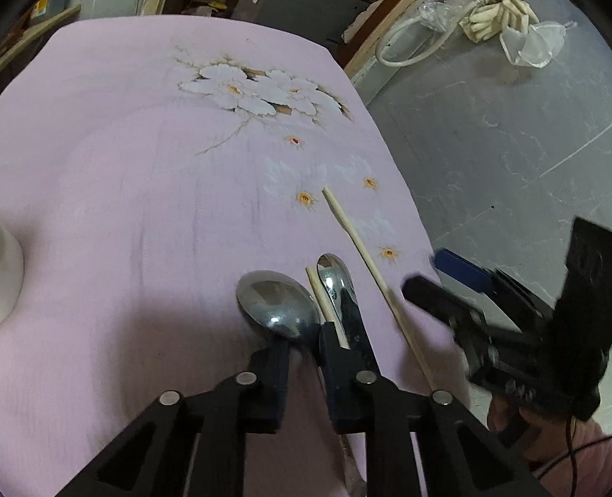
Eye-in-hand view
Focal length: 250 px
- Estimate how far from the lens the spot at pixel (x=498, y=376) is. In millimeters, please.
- About 81 millimetres.
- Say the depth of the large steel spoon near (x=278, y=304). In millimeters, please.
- About 112 millimetres.
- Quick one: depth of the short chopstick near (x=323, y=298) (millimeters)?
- About 141 millimetres.
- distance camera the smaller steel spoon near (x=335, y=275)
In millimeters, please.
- About 152 millimetres.
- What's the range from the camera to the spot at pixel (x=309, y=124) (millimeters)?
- About 216 millimetres.
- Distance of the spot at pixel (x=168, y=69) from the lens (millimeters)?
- About 172 millimetres.
